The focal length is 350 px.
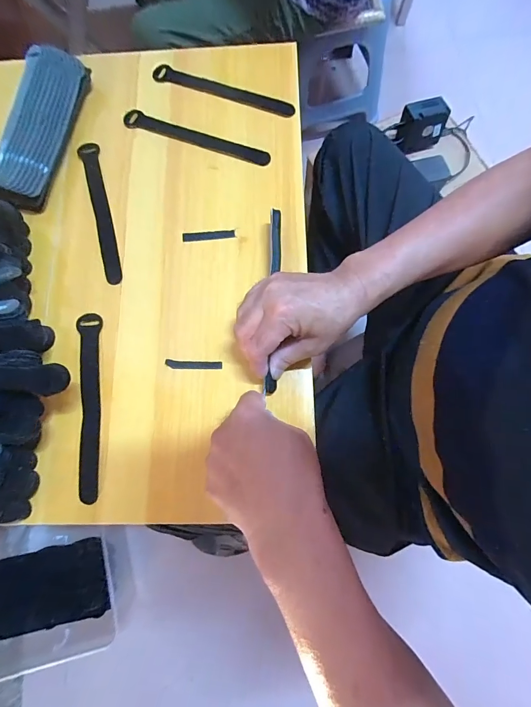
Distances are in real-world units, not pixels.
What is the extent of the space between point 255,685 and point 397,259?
94.1 cm

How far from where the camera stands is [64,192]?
0.437 m

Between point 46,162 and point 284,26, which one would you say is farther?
point 284,26

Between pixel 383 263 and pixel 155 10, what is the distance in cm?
63.4

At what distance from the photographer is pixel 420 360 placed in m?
0.343

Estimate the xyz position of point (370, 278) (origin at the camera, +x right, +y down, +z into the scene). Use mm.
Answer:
(96, -68, 321)

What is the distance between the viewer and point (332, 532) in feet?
0.729

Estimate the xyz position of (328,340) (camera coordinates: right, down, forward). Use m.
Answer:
(0.058, -0.012, 0.327)

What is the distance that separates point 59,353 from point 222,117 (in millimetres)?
358

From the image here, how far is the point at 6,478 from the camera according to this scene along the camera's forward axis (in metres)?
0.324

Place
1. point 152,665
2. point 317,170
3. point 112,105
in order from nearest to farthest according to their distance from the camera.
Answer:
point 112,105
point 317,170
point 152,665

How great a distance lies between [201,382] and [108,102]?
15.88 inches

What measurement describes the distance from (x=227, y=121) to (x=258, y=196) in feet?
0.387

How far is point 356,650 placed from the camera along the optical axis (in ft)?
0.685

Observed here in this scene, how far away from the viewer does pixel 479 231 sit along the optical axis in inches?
12.43

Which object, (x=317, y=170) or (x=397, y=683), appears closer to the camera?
(x=397, y=683)

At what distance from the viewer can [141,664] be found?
71.0 cm

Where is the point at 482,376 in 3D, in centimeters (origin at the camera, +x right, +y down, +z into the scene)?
(17.5, 1.9, 28.5)

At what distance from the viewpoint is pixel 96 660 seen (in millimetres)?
700

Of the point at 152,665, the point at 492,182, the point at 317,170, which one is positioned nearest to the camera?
the point at 492,182

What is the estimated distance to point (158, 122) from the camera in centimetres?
45.4

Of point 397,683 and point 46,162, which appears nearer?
point 397,683

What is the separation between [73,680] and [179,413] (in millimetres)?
733
